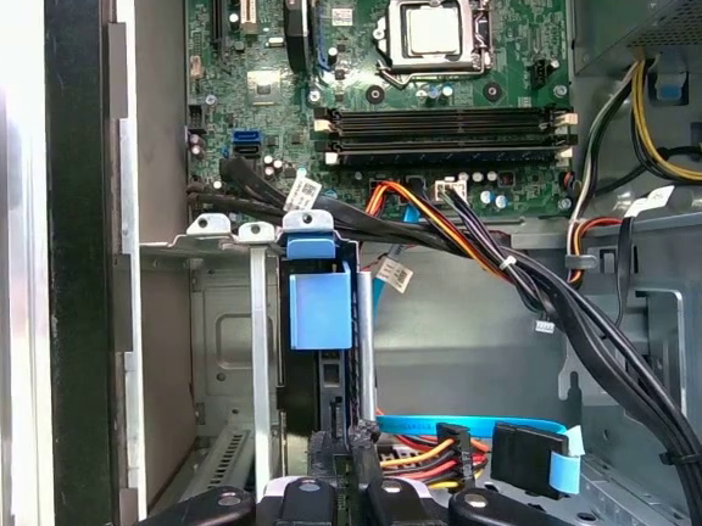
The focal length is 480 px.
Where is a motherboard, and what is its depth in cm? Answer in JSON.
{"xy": [354, 77], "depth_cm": 30.8}
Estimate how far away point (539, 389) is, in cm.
32.3
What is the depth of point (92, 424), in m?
0.149
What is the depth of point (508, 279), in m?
0.253
